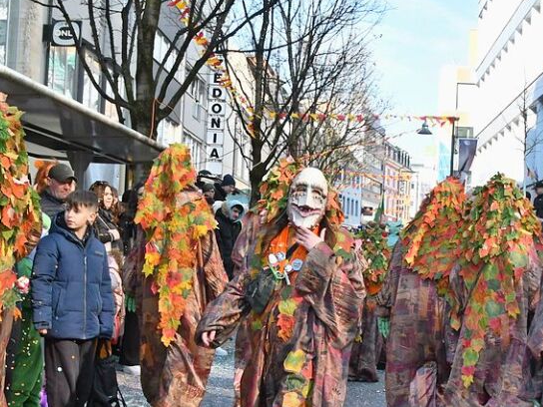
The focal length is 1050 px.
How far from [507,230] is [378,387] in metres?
4.28

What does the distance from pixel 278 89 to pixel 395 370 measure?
20352 millimetres

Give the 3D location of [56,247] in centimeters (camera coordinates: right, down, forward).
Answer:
(-142, 29, 682)

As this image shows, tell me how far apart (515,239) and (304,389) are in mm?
2975

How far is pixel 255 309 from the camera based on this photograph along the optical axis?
6201mm

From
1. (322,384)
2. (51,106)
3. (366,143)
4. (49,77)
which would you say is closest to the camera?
(322,384)

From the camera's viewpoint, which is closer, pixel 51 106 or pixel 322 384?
pixel 322 384

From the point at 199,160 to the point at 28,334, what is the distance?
128 ft

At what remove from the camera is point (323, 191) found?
6112 millimetres

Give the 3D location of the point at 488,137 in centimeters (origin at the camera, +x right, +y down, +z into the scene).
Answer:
(1246, -381, 6118)

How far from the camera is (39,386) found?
809 centimetres

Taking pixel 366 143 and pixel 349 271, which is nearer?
pixel 349 271

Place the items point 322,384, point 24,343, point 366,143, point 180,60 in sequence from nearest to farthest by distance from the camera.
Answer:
point 322,384
point 24,343
point 180,60
point 366,143

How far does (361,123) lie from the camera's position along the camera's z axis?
132 ft

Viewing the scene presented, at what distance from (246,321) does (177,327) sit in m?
2.34

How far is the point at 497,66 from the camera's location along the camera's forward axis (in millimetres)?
58780

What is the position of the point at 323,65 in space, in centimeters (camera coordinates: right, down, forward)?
(148, -393, 2999)

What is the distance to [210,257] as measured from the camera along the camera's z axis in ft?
29.8

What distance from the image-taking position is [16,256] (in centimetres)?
558

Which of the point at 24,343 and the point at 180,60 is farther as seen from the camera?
the point at 180,60

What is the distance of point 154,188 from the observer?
906 centimetres

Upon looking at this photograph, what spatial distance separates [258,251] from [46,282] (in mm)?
1483

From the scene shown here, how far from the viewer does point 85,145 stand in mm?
13976
